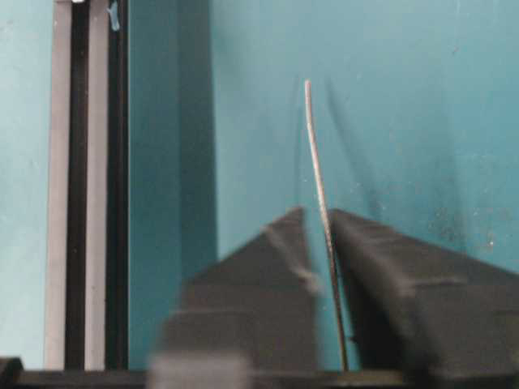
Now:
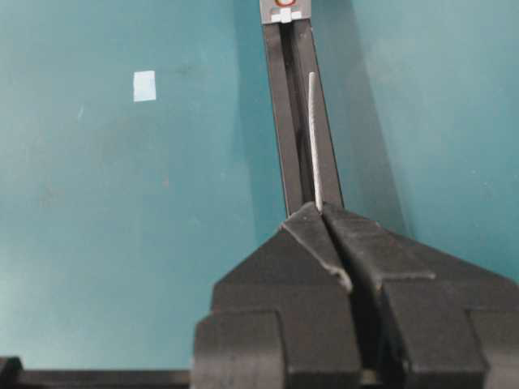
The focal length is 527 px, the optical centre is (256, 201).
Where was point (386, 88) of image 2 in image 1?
[228, 63]
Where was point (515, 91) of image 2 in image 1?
[375, 77]
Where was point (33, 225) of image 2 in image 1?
out of view
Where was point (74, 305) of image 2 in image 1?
out of view
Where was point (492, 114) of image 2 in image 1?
[341, 107]
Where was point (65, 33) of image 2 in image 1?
out of view
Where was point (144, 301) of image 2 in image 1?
out of view
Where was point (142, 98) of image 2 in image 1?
out of view
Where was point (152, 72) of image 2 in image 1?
out of view
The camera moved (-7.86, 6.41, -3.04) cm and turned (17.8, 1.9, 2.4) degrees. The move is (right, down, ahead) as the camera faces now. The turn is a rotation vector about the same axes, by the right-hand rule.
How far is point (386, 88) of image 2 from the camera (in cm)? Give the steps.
Match in image 1: (228, 63)
Lens distortion: small
Without the rotation = (228, 63) rotated by (-17.8, -1.9, -2.4) degrees = (209, 231)
Parallax in x = 209 - 386 = -177 px
Pixels from centre = 209 - 256 = -47 px
Depth = (focal length * move right - pixels from centre * move ahead) / parallax = (527 * (-7.86) - (-47) * (-3.04)) / (-177) = (-4142.22 - 142.88) / (-177) = -4285.1 / (-177) = 24.2 cm
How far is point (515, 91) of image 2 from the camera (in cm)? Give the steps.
Match in image 1: (375, 77)
Lens distortion: small
Without the rotation = (375, 77) rotated by (-17.8, -1.9, -2.4) degrees = (352, 239)
Parallax in x = 352 - 515 = -163 px
Pixels from centre = 352 - 256 = 96 px
Depth = (focal length * move right - pixels from centre * move ahead) / parallax = (527 * (-7.86) - 96 * (-3.04)) / (-163) = (-4142.22 - (-291.84)) / (-163) = -3850.38 / (-163) = 23.6 cm
